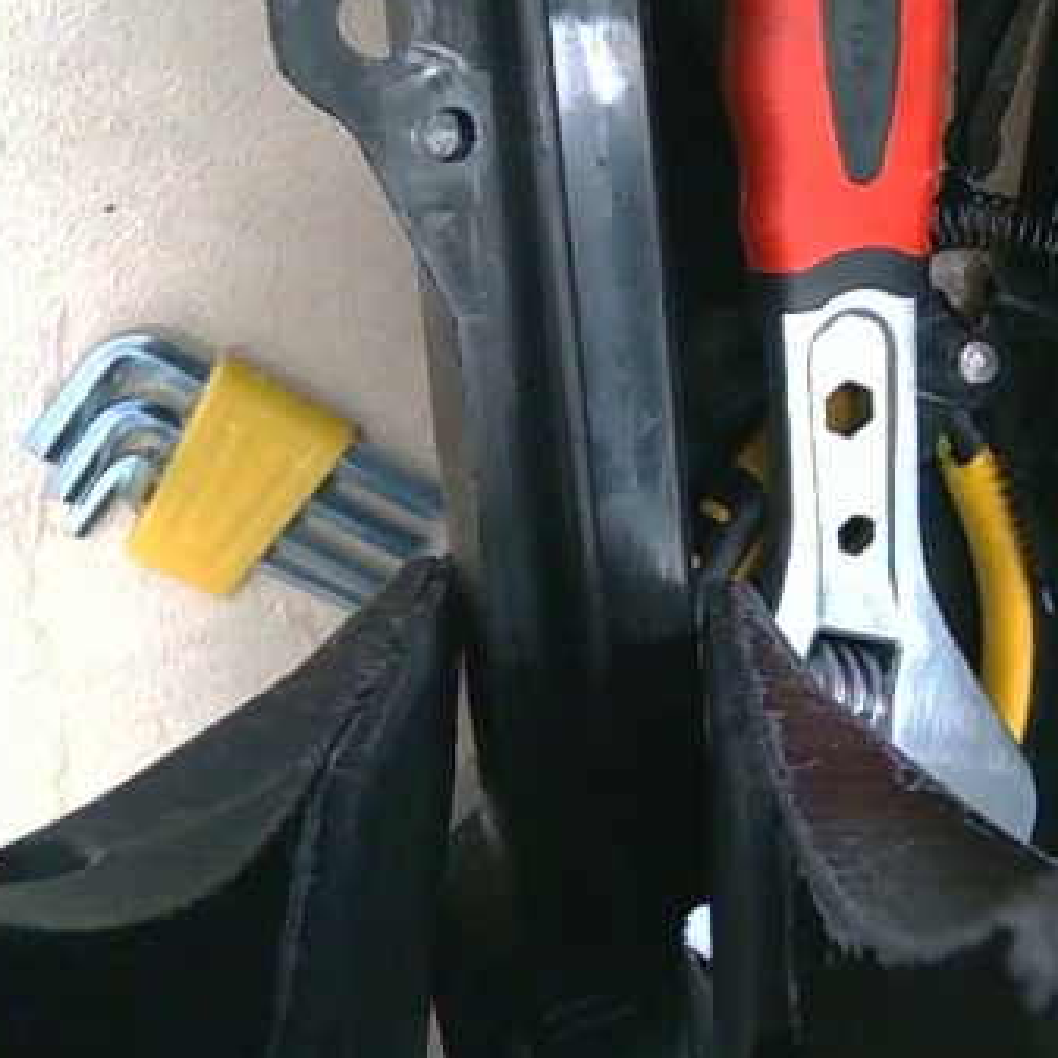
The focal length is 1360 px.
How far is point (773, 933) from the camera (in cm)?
3.3
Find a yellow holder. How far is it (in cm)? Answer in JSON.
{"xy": [262, 447], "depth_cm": 20.6}
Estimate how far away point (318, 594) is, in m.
0.219
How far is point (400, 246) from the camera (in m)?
0.218
